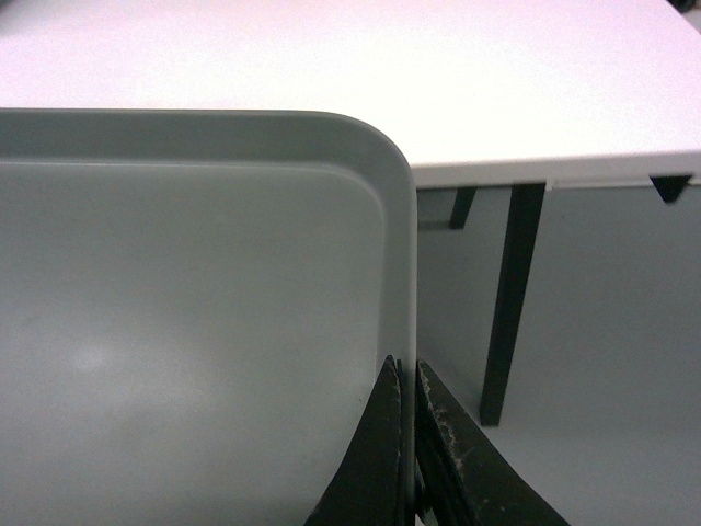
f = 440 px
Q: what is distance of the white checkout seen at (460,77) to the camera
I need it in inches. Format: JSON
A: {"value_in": 15}
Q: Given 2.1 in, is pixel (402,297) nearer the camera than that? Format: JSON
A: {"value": false}
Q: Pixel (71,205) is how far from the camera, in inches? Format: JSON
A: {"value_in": 6}
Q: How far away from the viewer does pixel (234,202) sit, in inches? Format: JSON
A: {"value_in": 6}
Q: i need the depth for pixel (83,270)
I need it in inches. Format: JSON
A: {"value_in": 5}
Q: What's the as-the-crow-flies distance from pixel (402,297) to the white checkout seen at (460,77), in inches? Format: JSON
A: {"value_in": 14}
